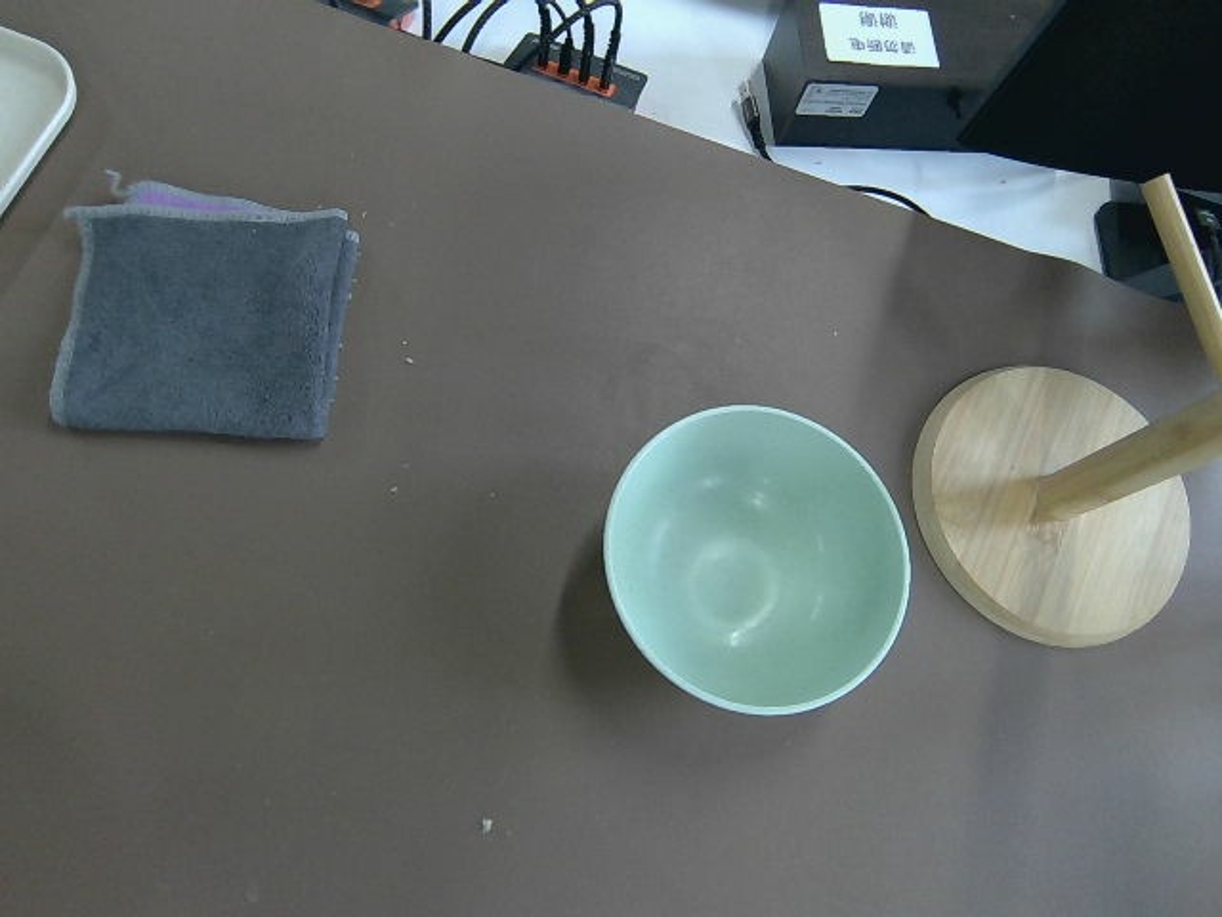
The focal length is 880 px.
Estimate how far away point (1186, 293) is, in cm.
34.0
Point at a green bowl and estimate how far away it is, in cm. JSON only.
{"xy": [757, 545], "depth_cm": 42.4}
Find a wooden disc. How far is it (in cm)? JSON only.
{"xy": [1079, 581], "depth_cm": 44.3}
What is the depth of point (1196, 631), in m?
0.46
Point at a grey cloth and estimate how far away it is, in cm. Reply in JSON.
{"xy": [210, 300], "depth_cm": 43.2}
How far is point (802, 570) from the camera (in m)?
0.42
